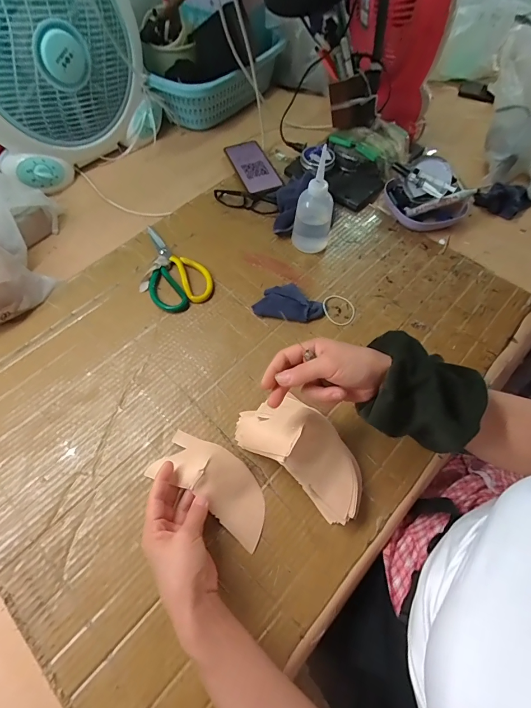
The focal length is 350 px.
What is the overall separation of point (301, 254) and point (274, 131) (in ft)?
1.142

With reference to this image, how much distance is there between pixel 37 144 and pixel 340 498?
0.777 m

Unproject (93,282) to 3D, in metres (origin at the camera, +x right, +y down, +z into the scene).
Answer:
(-0.290, -0.121, 0.587)

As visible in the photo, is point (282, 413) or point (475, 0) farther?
point (475, 0)

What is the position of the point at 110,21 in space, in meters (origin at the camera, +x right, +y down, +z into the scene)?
(-0.266, -0.570, 0.594)

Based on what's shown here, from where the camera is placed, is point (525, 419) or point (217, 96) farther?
point (217, 96)

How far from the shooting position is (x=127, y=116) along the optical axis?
727 millimetres

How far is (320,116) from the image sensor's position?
0.931 metres

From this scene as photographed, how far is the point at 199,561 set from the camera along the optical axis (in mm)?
339

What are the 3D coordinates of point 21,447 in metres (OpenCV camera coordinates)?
(-0.321, 0.123, 0.455)

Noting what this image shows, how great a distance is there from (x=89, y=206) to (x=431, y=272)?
654mm

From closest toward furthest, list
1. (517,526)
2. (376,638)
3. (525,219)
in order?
(517,526)
(376,638)
(525,219)

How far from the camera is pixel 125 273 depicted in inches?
23.61

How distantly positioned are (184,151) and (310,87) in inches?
15.11

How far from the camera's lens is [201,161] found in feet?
2.459

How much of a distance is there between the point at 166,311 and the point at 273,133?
498 mm

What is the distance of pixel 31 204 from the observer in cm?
59.5

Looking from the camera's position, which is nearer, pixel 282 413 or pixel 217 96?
pixel 282 413

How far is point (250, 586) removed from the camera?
1.266 ft

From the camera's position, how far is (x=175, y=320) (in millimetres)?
557

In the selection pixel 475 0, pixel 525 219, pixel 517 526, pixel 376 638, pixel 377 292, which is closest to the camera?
pixel 517 526

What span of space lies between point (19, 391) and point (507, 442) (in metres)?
0.625

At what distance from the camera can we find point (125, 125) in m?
0.738
